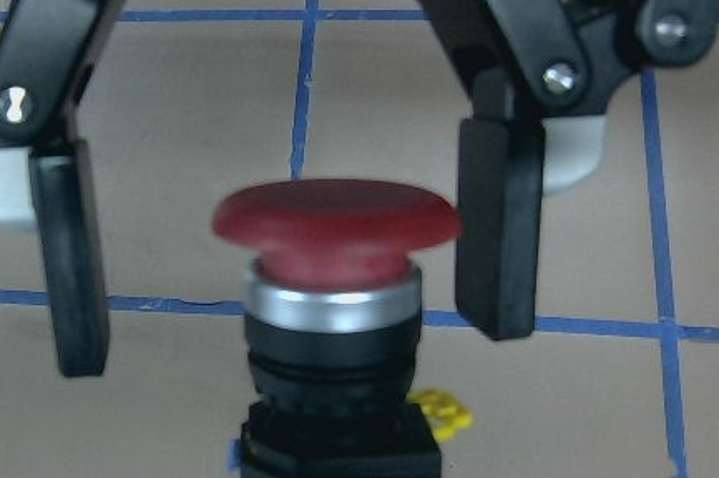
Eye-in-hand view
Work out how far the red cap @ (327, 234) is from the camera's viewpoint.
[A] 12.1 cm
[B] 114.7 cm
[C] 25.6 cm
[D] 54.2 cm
[A] 12.1 cm
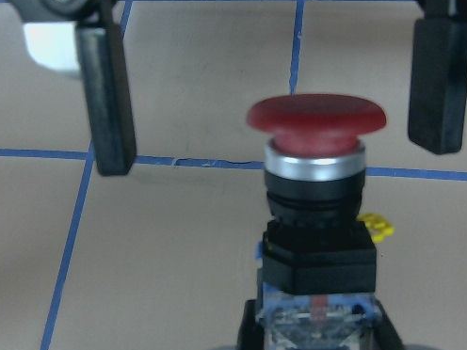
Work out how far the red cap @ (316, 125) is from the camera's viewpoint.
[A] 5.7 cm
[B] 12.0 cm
[B] 12.0 cm
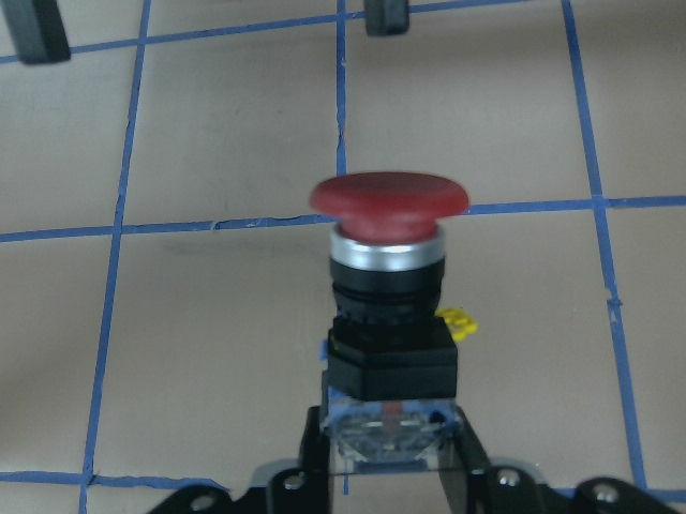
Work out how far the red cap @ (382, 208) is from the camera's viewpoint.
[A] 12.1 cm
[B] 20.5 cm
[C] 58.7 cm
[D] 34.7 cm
[A] 12.1 cm
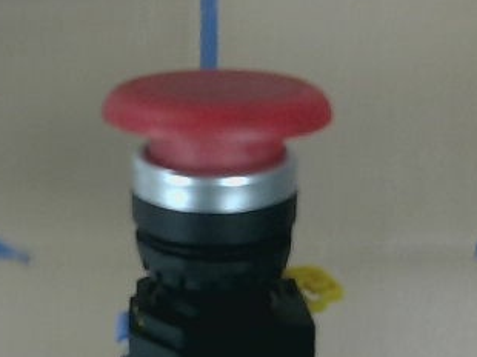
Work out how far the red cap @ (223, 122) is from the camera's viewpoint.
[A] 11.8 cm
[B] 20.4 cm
[A] 11.8 cm
